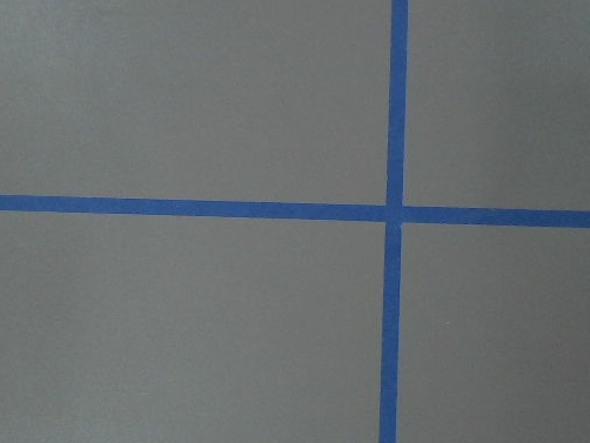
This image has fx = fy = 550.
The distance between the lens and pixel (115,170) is 34.6 cm.
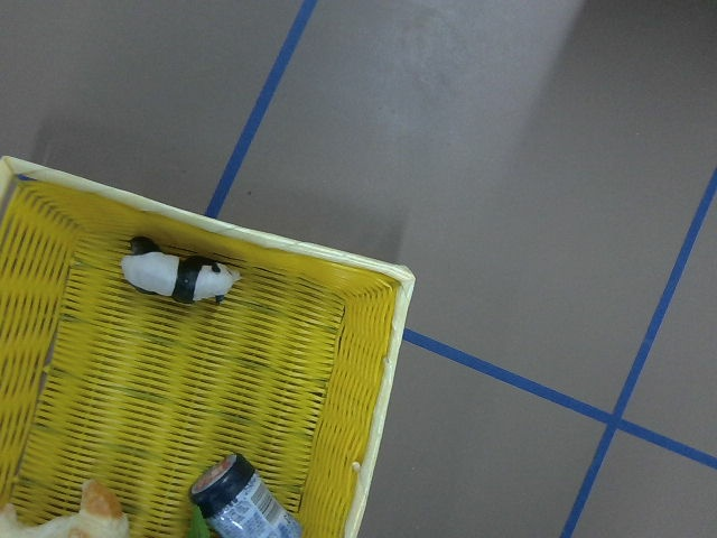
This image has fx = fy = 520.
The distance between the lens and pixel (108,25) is 40.8 cm.
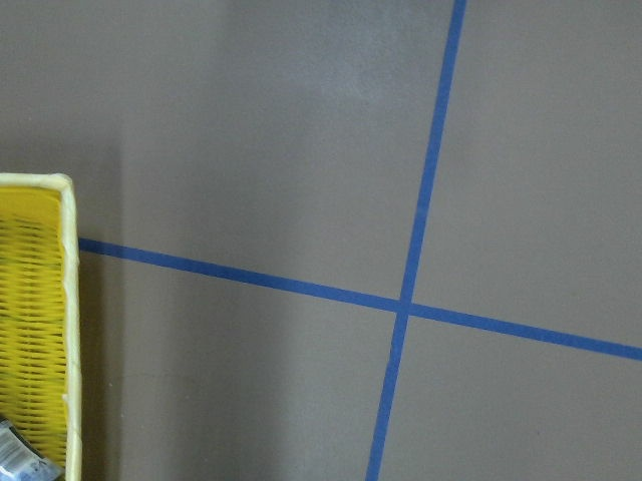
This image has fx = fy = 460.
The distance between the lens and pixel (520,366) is 38.3 cm.
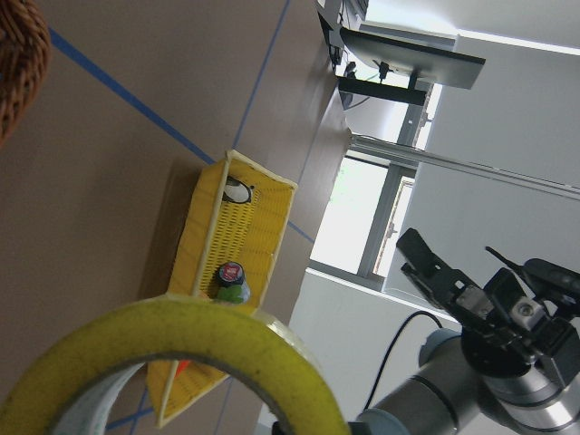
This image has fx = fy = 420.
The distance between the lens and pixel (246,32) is 62.5 cm.
